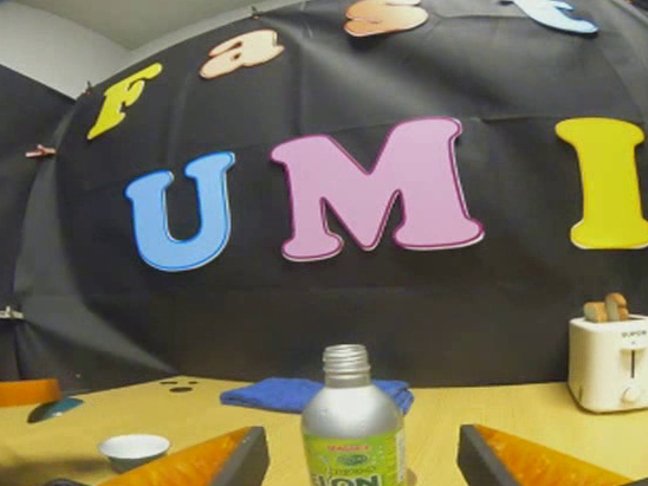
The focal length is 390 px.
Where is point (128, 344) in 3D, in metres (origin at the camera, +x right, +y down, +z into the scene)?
(-0.517, 0.277, 0.847)

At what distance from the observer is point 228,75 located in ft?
2.614

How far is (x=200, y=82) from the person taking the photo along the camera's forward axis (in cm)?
81.8

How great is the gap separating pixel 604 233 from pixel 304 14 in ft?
2.755

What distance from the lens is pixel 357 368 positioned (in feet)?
0.701

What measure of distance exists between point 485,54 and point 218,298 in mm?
793

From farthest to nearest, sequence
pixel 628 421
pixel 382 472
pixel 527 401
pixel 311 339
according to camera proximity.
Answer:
pixel 311 339, pixel 527 401, pixel 628 421, pixel 382 472

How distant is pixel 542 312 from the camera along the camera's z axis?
0.560m

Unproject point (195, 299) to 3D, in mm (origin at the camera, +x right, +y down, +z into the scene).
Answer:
(-287, 135, 789)

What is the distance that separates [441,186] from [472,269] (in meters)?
0.173

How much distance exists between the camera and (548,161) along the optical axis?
0.566 meters

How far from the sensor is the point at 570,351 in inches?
20.19

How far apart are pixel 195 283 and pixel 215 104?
1.530 feet

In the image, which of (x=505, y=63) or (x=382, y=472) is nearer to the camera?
(x=382, y=472)

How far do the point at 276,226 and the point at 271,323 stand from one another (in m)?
0.218

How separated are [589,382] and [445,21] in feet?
2.659

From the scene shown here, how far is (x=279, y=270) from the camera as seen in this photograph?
728 millimetres

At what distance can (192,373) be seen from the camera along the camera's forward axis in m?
0.789

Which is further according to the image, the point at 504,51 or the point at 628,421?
the point at 504,51

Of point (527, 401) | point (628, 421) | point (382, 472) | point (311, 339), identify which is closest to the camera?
point (382, 472)

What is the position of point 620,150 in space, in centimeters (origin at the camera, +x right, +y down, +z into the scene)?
(53.0, -22.1, 51.2)

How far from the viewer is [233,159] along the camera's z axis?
0.773 m

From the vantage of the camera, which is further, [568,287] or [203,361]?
[203,361]
